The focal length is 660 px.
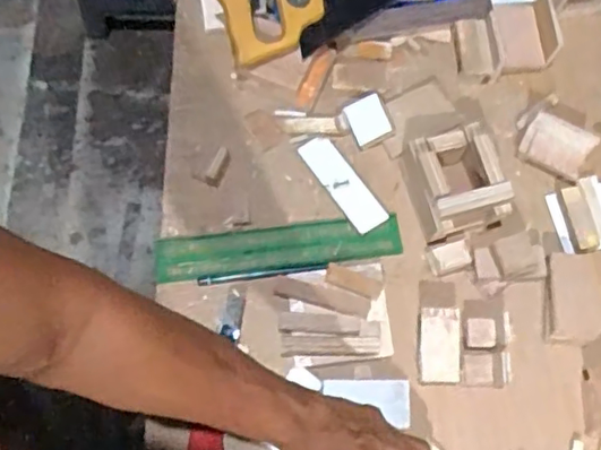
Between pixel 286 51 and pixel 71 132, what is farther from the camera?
pixel 71 132

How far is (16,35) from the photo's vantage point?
63.63 inches

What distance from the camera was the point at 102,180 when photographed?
154.8 cm

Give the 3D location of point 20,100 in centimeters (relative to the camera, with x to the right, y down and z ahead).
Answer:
(-65.5, -29.3, 158.7)

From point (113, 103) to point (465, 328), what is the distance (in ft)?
3.74

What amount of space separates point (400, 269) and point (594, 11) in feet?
1.31

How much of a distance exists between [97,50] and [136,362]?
4.343 ft

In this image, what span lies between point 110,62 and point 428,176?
113.9 centimetres

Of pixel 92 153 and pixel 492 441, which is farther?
pixel 92 153

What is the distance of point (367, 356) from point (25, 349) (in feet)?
1.19

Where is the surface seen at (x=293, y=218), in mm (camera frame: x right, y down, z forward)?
(-7, -7, 709)

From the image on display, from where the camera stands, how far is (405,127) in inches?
29.25

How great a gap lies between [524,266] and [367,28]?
1.051 ft

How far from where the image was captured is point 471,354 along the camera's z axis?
65.3cm

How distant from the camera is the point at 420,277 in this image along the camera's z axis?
0.70 m

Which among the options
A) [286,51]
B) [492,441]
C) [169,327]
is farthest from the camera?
[286,51]

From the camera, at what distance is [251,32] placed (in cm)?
72.1

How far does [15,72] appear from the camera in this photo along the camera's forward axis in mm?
1600

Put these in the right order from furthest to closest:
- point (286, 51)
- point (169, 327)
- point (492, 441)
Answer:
1. point (286, 51)
2. point (492, 441)
3. point (169, 327)

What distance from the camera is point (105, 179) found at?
1548 mm

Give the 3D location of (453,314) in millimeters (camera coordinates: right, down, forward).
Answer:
(151, 89, 647)

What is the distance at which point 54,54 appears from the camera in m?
1.57

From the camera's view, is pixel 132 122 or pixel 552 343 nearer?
pixel 552 343
